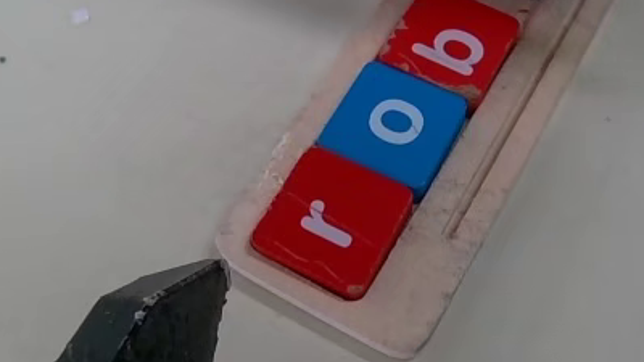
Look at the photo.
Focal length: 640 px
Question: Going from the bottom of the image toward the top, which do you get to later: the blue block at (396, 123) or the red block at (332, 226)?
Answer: the blue block

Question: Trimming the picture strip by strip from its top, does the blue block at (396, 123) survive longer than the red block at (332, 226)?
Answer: no

